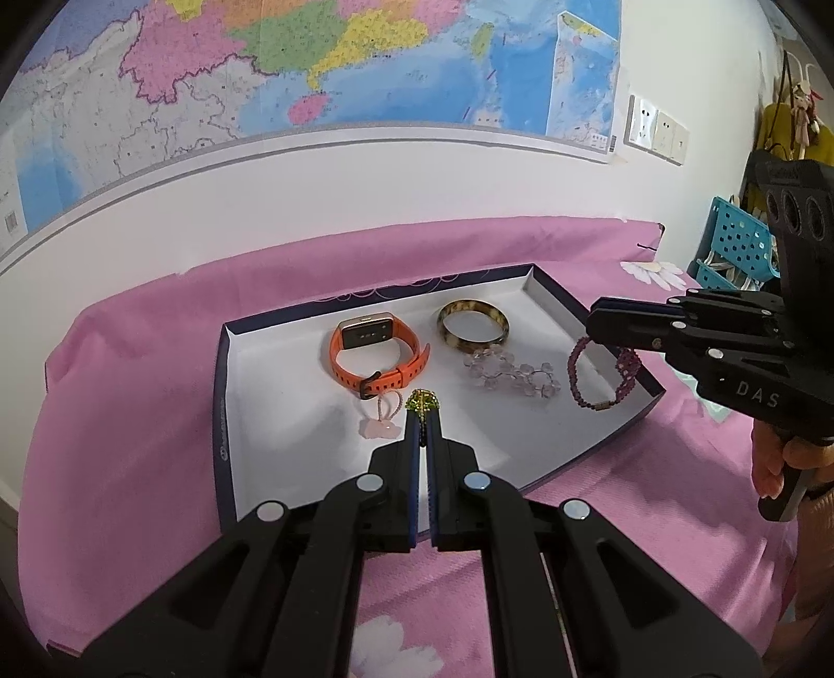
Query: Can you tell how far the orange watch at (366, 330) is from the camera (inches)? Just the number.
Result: 9.5
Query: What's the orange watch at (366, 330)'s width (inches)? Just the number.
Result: 2.7
